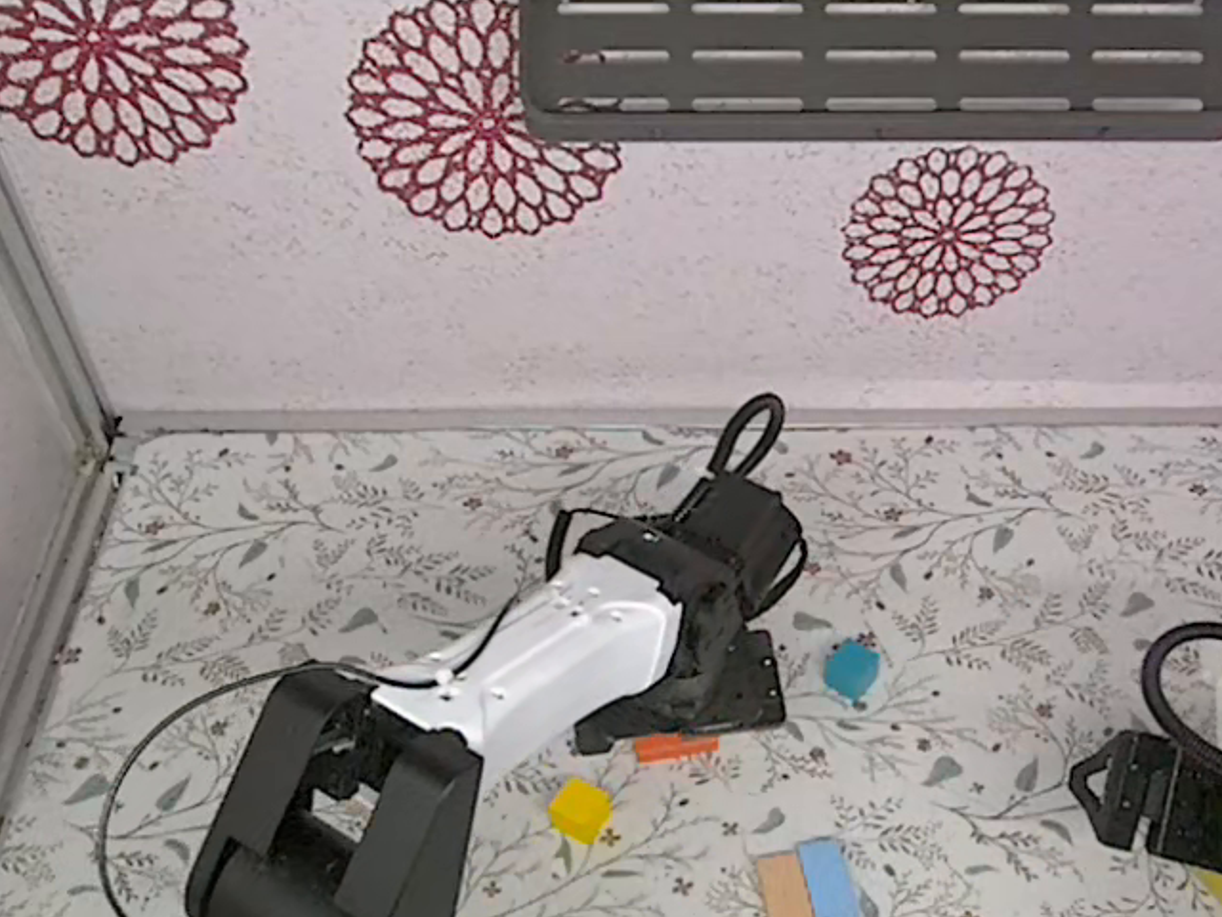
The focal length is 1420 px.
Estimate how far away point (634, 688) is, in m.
0.719
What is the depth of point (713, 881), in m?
0.963
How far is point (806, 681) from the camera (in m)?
1.070
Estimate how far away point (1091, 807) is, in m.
0.834
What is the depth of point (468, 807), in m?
0.559
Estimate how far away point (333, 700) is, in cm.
56.6
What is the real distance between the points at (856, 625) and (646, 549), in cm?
39.7
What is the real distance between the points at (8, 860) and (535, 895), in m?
0.365
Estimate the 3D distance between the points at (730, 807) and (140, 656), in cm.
46.8
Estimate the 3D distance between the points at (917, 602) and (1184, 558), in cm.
22.4
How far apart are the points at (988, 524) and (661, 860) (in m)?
0.404
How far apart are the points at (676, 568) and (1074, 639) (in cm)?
47.7
